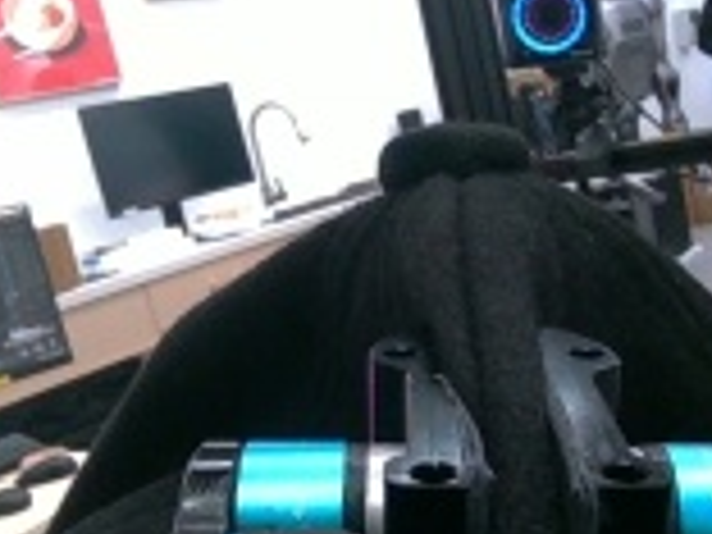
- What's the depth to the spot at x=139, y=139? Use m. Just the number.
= 3.11
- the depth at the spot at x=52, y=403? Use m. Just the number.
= 2.50
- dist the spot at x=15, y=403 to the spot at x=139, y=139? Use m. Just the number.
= 1.02
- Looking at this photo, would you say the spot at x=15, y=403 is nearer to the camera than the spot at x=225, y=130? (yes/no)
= Yes.
